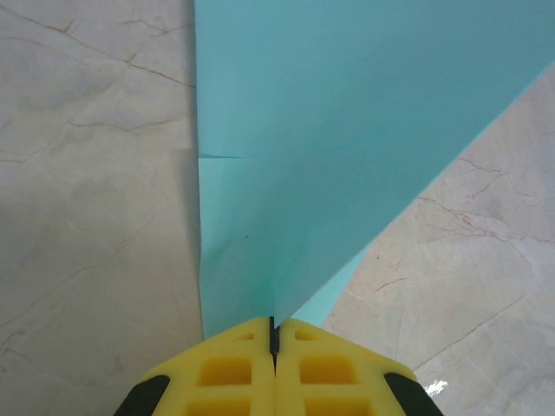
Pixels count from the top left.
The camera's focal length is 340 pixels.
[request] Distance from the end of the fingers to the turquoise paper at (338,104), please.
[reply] Roughly 3.2 in.
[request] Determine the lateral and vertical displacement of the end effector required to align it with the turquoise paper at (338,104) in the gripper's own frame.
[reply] Right 0.9 in and up 2.1 in.
